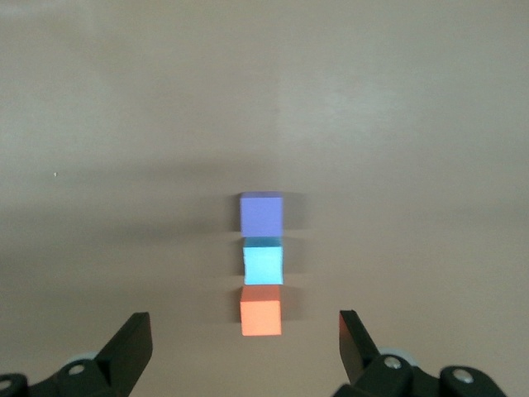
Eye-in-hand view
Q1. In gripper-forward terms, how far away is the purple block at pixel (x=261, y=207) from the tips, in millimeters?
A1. 308 millimeters.

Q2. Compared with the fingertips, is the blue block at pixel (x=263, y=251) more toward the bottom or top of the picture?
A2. Top.

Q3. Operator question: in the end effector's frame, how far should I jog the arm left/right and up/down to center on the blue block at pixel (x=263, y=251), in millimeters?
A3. 9 millimeters right / 58 millimeters down.

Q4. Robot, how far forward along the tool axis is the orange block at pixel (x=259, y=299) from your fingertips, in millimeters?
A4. 332 millimeters.

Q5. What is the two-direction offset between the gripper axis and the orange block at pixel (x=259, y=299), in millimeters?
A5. 3 millimeters right / 139 millimeters down.

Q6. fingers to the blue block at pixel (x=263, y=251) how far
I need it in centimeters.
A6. 32.9 centimeters.

